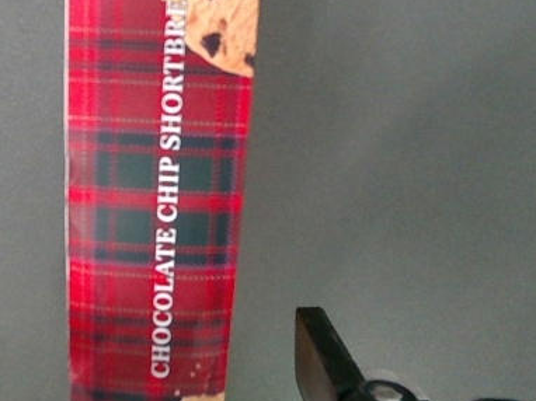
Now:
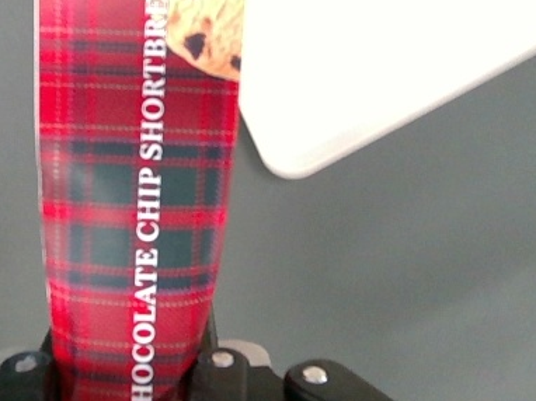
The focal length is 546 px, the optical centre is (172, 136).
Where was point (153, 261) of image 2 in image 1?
moved
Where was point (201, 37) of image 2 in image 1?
moved
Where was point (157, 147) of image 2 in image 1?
moved
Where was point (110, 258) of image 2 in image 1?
moved
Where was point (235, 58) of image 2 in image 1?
moved
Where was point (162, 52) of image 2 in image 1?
moved
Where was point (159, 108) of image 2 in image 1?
moved
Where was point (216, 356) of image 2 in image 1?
on the gripper
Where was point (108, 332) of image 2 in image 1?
moved
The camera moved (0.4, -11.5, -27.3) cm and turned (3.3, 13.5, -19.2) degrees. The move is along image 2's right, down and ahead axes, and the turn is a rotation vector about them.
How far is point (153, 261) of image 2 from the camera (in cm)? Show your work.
In image 1: it moved, so can't triangulate
Estimated depth ≈ 10.8 cm
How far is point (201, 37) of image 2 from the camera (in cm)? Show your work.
In image 1: it moved, so can't triangulate
Estimated depth ≈ 10.1 cm
